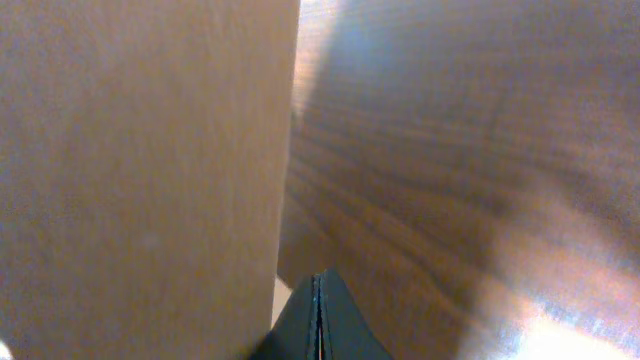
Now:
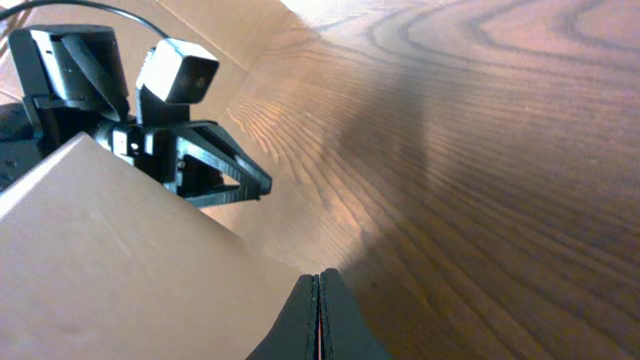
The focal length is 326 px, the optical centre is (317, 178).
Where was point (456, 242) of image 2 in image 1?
[336, 163]
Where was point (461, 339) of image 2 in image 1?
[357, 256]
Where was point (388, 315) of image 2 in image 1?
[294, 258]
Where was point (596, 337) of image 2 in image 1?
[461, 207]
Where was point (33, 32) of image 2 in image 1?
out of view
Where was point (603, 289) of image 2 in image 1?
[460, 159]
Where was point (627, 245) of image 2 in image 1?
[471, 109]
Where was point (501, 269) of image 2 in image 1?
[377, 174]
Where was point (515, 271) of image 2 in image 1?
[389, 171]
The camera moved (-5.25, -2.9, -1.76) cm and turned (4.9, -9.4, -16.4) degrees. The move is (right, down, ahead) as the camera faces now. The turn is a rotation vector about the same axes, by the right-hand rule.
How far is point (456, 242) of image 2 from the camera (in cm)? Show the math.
Same point in image 1: (336, 163)
Lens distortion: small
Without the rotation = (336, 163) rotated by (-4.9, 9.4, 16.4) degrees = (390, 204)
Parallax in x = 390 − 456 = -66 px
Pixels from centre = 390 − 317 = 73 px
Depth = (focal length × move right − pixels from centre × move ahead) ÷ parallax = (326 × (-5.25) − 73 × (-1.76)) ÷ (-66) = (-1711.5 − (-128.48)) ÷ (-66) = -1583.02 ÷ (-66) = 24.0 cm
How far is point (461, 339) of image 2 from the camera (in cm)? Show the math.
Same point in image 1: (357, 256)
Lens distortion: small
Without the rotation = (357, 256) rotated by (-4.9, 9.4, 16.4) degrees = (384, 305)
Parallax in x = 384 − 461 = -77 px
Pixels from centre = 384 − 317 = 67 px
Depth = (focal length × move right − pixels from centre × move ahead) ÷ parallax = (326 × (-5.25) − 67 × (-1.76)) ÷ (-77) = (-1711.5 − (-117.92)) ÷ (-77) = -1593.58 ÷ (-77) = 20.7 cm
